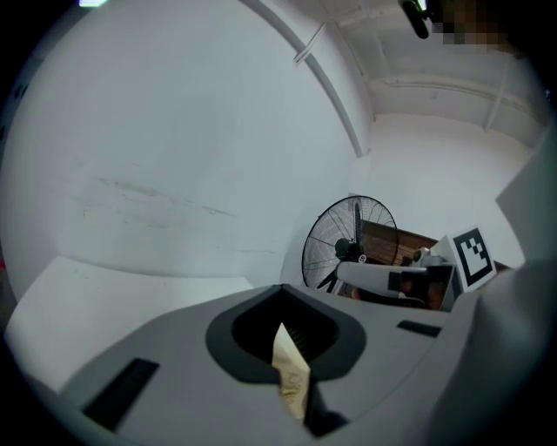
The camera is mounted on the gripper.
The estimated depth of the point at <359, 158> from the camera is 53.6 inches.
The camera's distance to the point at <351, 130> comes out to 40.8 inches.
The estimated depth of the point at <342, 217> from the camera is 30.4 inches.
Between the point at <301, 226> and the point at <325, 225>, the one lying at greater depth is the point at <301, 226>.
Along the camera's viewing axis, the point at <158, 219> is 13.7 inches out.
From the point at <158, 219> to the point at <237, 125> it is 17.8 inches.
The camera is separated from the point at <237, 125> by 17.3 inches.
